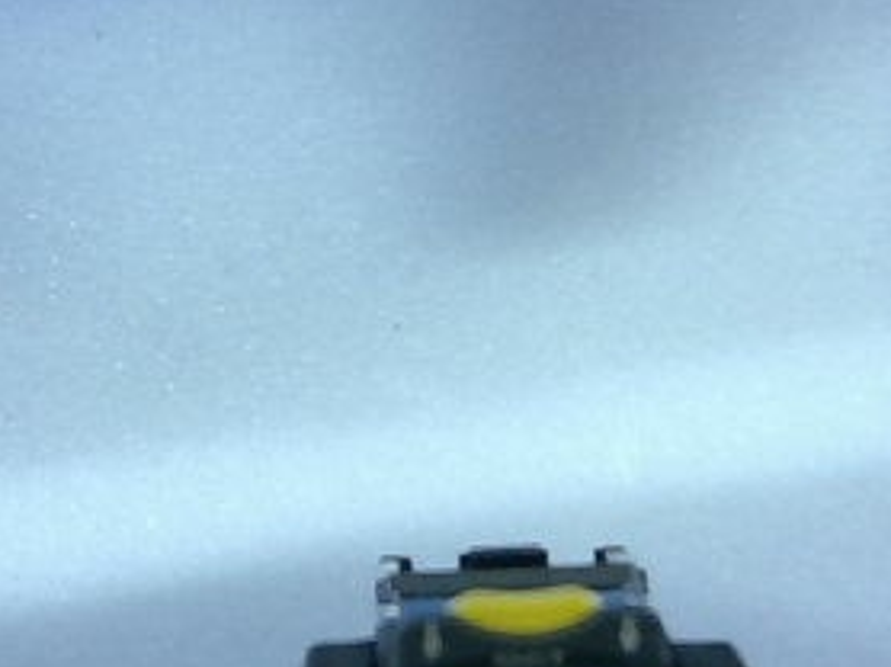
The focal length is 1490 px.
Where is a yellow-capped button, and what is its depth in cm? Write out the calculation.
Position in the image: (543, 610)
Edge pixels: (453, 616), (600, 607)
Span in the image = √((600 − 453)² + (616 − 607)²) = 147 px
Actual span ≈ 1.4 cm
Distance = focal length × actual span / span in the image = 1490 × 1.4 / 147 = 14.2 cm
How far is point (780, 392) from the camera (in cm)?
26.1
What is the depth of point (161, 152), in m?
0.244
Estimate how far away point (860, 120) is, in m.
0.258
